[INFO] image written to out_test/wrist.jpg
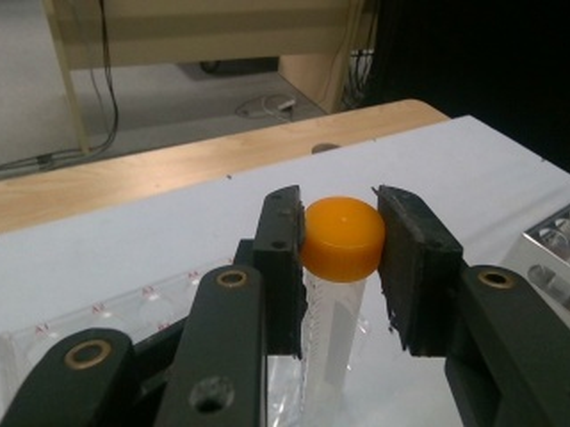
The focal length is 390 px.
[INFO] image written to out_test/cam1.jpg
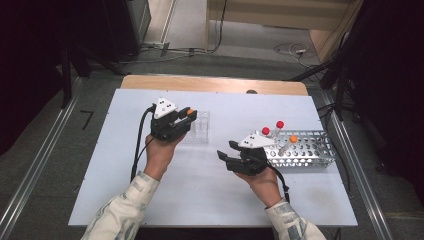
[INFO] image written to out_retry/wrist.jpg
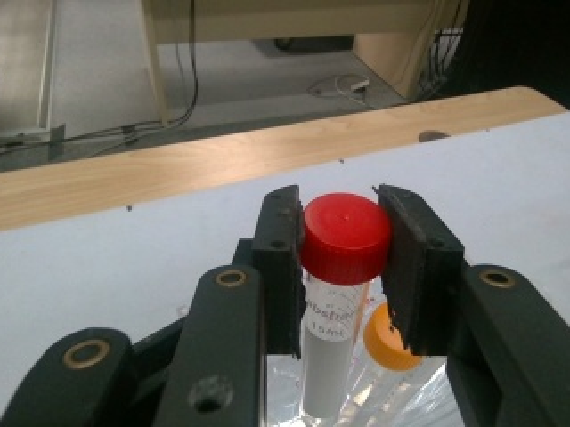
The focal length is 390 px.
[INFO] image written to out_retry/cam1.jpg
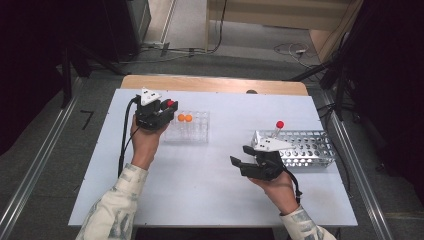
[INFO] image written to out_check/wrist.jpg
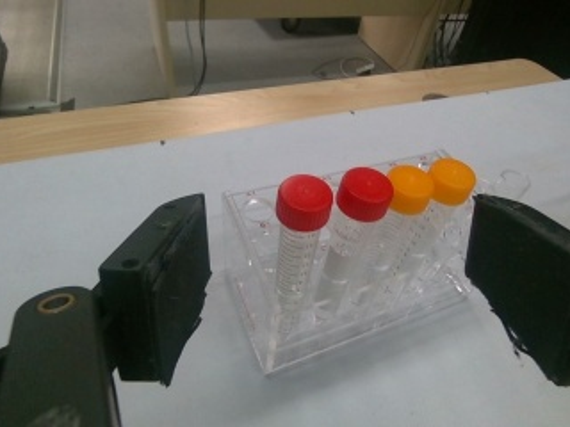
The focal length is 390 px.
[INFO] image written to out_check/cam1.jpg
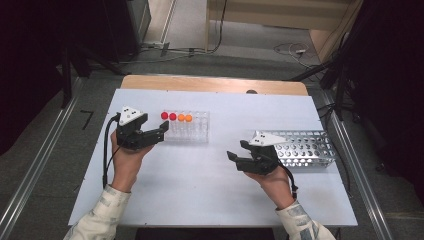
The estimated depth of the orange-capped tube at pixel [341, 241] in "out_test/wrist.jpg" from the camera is 9.3cm.
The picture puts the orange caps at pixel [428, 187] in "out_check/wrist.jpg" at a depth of 16.1cm.
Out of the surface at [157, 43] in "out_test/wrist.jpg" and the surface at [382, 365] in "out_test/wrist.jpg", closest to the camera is the surface at [382, 365] in "out_test/wrist.jpg".
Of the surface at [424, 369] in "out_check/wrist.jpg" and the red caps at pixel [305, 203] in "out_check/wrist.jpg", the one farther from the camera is the surface at [424, 369] in "out_check/wrist.jpg".
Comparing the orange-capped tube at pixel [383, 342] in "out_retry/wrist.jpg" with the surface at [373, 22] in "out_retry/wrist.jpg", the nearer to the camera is the orange-capped tube at pixel [383, 342] in "out_retry/wrist.jpg".
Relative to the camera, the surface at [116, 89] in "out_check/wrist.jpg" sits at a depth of 168.8cm.
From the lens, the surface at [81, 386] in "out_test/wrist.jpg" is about 5.3cm away.
